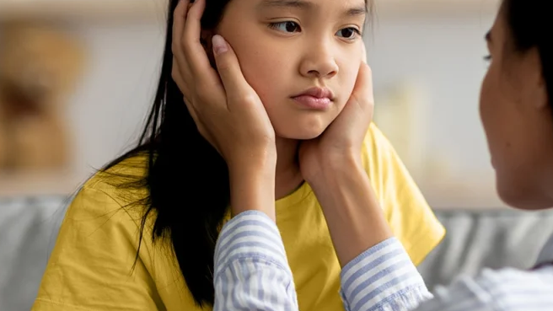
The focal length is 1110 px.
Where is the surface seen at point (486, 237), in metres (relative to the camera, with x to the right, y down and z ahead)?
(0.34, 0.13, 1.77)

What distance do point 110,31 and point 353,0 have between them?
2.37 meters

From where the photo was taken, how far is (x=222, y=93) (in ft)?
3.98

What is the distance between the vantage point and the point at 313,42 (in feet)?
4.10

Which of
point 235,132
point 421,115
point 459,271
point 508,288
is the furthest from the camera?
point 421,115

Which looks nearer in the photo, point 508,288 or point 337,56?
point 508,288

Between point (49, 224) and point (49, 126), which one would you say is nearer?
point (49, 224)

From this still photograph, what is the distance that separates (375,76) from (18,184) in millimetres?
1124

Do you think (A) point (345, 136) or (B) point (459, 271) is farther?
(B) point (459, 271)

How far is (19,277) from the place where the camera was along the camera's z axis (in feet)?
5.68

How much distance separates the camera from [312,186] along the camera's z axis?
4.21 ft

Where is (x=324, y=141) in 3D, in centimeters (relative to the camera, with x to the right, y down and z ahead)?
(6, -2, 132)

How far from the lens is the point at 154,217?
4.26 ft

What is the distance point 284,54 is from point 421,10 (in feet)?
6.68

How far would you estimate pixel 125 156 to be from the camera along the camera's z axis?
1.38 meters

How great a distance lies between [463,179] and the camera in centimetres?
316

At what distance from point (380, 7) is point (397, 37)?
0.31 m

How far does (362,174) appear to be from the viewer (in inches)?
50.0

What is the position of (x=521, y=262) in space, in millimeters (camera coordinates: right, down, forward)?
(384, 168, 1721)

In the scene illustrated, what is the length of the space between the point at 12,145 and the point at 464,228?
1.94m

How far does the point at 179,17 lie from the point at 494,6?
6.61 feet

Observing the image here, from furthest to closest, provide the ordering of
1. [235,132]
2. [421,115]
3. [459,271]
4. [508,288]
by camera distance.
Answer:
[421,115] → [459,271] → [235,132] → [508,288]

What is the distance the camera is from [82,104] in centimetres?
355
